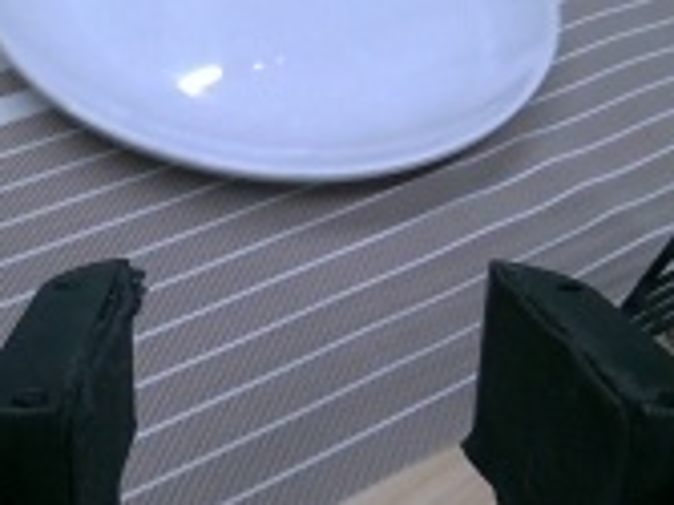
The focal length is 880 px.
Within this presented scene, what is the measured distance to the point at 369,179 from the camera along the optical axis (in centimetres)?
27.6

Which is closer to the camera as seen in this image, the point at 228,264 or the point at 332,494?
the point at 332,494

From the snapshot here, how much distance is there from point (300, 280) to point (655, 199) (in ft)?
0.40

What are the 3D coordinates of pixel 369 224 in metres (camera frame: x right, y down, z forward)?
(0.009, -0.008, 0.265)

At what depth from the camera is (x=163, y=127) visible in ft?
0.86

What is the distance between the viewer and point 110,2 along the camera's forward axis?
0.981 feet

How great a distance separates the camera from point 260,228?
0.844 feet

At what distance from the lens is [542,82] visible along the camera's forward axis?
1.046 feet

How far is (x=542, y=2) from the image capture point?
31.8cm

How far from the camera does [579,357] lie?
3.29 inches

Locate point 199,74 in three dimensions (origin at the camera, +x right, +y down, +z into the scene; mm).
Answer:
(-45, -58, 286)

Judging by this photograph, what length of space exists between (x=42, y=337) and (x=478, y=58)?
24.6 centimetres

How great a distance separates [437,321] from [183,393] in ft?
0.24

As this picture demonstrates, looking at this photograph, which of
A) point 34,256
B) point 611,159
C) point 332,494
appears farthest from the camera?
point 611,159

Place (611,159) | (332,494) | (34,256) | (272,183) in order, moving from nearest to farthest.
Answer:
1. (332,494)
2. (34,256)
3. (272,183)
4. (611,159)

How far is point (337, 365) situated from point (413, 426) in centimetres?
2.5

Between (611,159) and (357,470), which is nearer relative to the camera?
(357,470)

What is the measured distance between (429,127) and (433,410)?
93 millimetres

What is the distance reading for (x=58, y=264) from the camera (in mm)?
237

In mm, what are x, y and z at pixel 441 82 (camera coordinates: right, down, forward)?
(34, -56, 300)

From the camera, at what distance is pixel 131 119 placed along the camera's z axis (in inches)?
10.21
